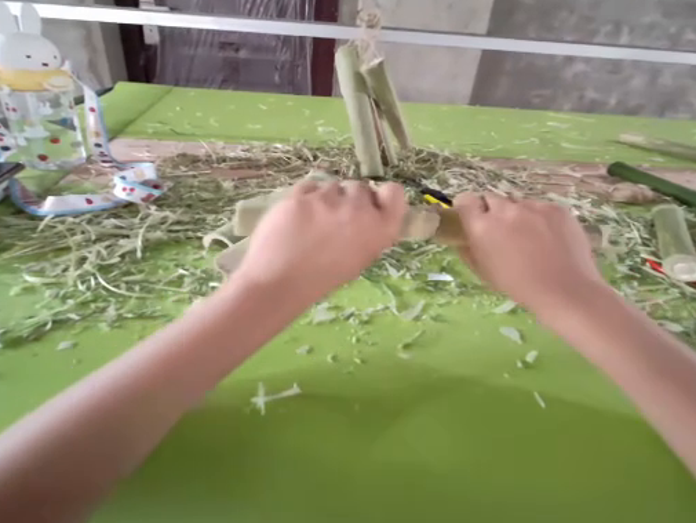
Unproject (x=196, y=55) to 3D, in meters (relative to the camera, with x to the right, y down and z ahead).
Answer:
(-0.746, -1.321, 1.920)

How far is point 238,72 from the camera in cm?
198.3

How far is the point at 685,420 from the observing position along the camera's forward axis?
0.838 feet

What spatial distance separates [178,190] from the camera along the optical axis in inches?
21.10

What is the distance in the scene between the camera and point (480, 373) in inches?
12.53

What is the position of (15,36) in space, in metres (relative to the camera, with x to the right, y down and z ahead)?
(-0.397, -0.350, 0.465)

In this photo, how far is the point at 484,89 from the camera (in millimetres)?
2072

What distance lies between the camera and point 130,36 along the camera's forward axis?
178.9cm

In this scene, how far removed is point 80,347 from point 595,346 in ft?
1.049

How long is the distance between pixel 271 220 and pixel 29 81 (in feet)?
1.633

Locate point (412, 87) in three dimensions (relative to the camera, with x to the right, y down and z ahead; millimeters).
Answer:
(260, -911, 1583)

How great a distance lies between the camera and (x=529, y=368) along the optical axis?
32.7 centimetres

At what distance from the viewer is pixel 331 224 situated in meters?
0.242

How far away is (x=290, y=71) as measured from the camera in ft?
6.361

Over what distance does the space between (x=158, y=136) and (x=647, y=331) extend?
2.636ft
